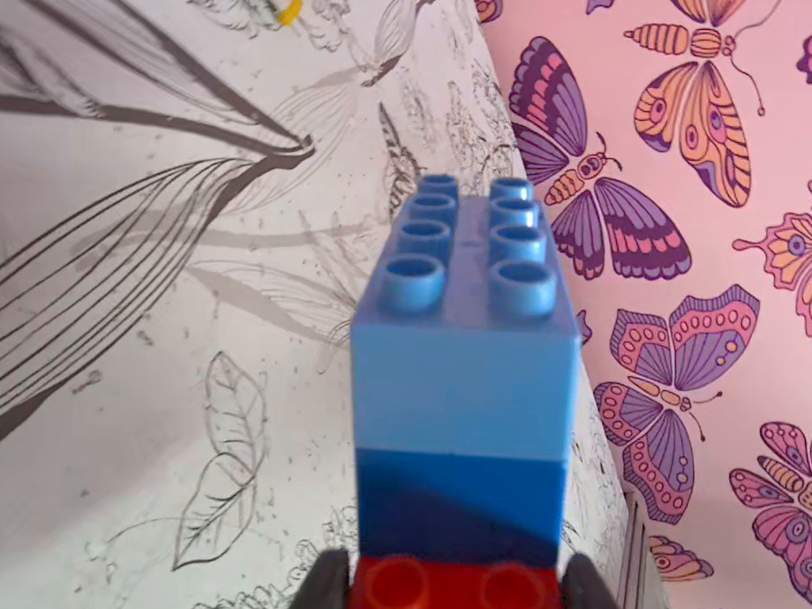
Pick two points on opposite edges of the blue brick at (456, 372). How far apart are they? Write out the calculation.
Actual size: about 3.1 cm
Edges: (353, 372), (578, 374)
Size in the image = sqrt((578 - 353)^2 + (374 - 372)^2) = 225 px
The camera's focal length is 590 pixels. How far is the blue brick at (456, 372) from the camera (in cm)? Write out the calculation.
Distance from the camera = focal length * actual size / size in the image = 590 * 3.1 / 225 = 8.1 cm
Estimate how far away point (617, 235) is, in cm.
74.3
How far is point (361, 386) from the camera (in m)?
0.083
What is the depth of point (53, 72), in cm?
18.5
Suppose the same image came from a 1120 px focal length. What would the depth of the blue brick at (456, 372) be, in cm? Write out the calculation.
Distance from the camera = focal length * actual size / size in the image = 1120 * 3.1 / 225 = 15.4 cm
